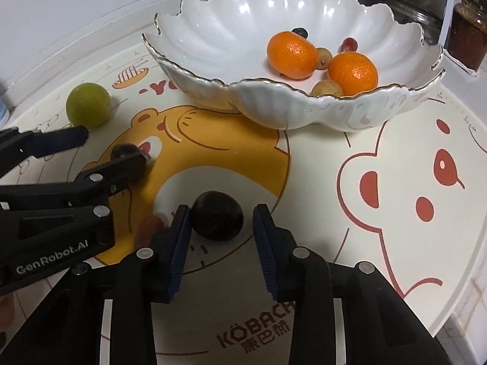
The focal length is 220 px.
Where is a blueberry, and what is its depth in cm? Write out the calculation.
Pixel: (217, 217)
Opposite edges: (191, 208), (242, 225)
Size in the image = sqrt((242 - 191)^2 + (225 - 208)^2) = 54 px
Real size ≈ 2.9 cm
Depth = focal length * real size / size in the image = 220 * 2.9 / 54 = 11.8 cm
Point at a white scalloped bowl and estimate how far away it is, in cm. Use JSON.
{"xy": [211, 49], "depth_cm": 24.1}
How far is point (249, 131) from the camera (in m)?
0.17
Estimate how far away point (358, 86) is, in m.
0.14
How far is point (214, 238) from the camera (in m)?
0.12
